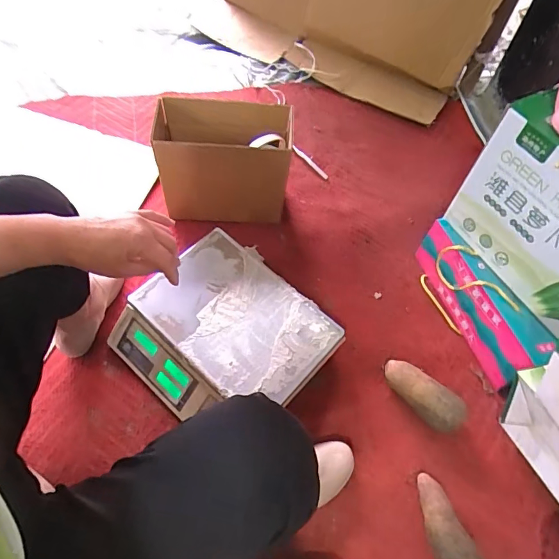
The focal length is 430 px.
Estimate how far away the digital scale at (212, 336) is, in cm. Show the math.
Edges: (152, 276), (291, 400)
Actual span ≈ 35.2 cm
Span in the image = sqrt((291 - 152)^2 + (400 - 276)^2) = 186 px
Distance = focal length * actual span / span in the image = 430 * 35.2 / 186 = 81.4 cm
